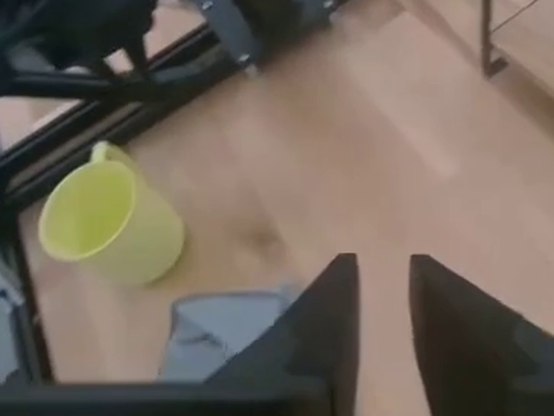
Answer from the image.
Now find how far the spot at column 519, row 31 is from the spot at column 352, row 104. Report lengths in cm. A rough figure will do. 17 cm
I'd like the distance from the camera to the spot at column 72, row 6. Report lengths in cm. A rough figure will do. 33 cm
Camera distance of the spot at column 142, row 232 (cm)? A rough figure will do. 41 cm
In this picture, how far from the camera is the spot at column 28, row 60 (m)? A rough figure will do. 0.37 m
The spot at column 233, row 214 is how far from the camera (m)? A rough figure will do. 0.47 m
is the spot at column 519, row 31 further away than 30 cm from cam Yes
